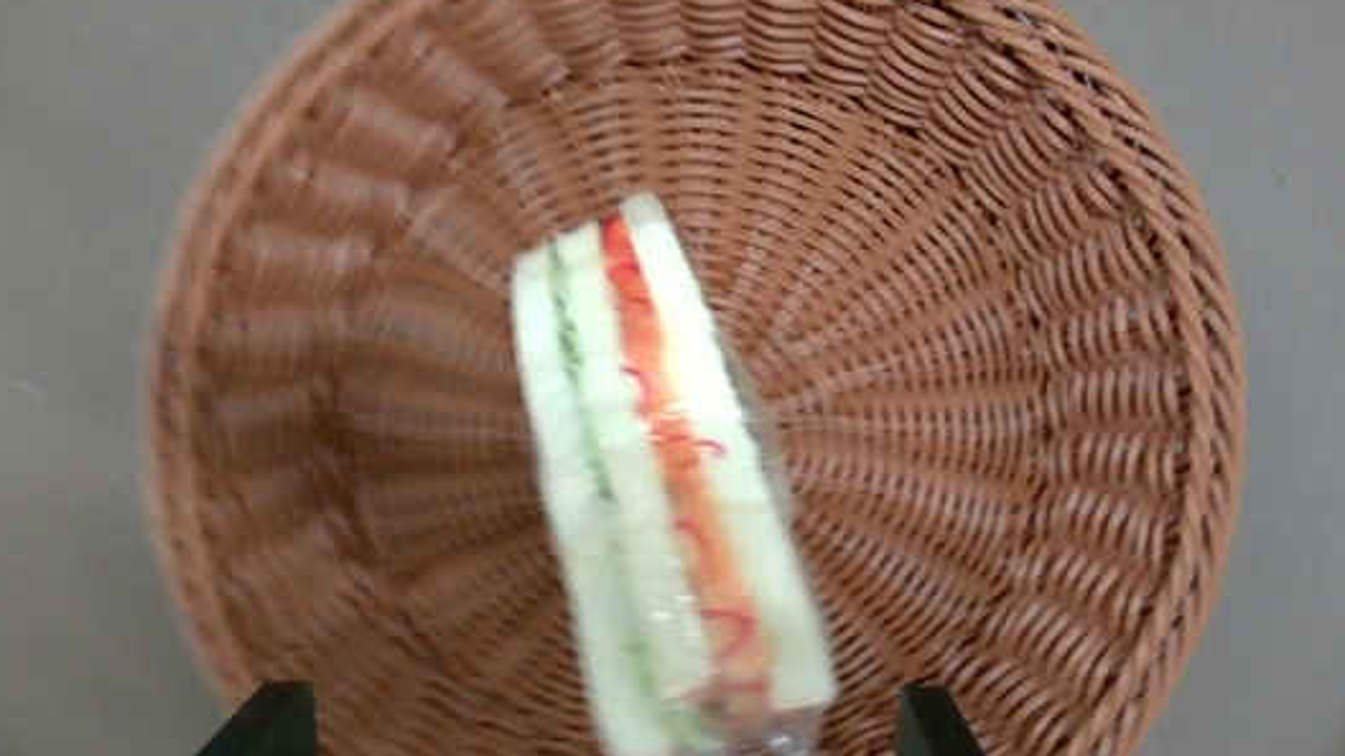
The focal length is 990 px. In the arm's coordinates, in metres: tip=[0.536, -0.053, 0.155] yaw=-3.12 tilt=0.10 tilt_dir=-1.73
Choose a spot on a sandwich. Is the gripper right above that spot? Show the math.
Sandwich: at (658, 500)
Where the gripper would land: (623, 626)
Error right in the picture ~ 0.008 m
Error up in the picture ~ 0.024 m
Picture right, in the arm's axes = (cos(yaw), sin(yaw)) = (cos(-3.12), sin(-3.12)) = (-1.000, -0.022)
Picture up, in the arm's axes = (-sin(yaw), cos(yaw)) = (0.022, -1.000)
Move = error right * picture right + error up * picture up = 0.008 * (-1.000, -0.022) + 0.024 * (0.022, -1.000) = (-0.007, -0.024) m
Target = tip + move = (0.536, -0.053) + (-0.007, -0.024) = (0.529, -0.077) m
Distance to move = sqrt((-0.007)**2 + (-0.024)**2) = 0.025 m
Lined up (within 0.02 m)? 0.025 >= 0.02, so no
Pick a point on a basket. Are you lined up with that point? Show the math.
Basket: at (1012, 271)
Where the gripper would land: (623, 626)
Error right in the picture ~ 0.116 m
Error up in the picture ~ 0.077 m
Picture right, in the arm's axes = (cos(yaw), sin(yaw)) = (cos(-3.12), sin(-3.12)) = (-1.000, -0.022)
Picture up, in the arm's axes = (-sin(yaw), cos(yaw)) = (0.022, -1.000)
Move = error right * picture right + error up * picture up = 0.116 * (-1.000, -0.022) + 0.077 * (0.022, -1.000) = (-0.114, -0.080) m
Target = tip + move = (0.536, -0.053) + (-0.114, -0.080) = (0.422, -0.133) m
Distance to move = sqrt((-0.114)**2 + (-0.080)**2) = 0.139 m
Lined up (within 0.02 m)? 0.139 >= 0.02, so no
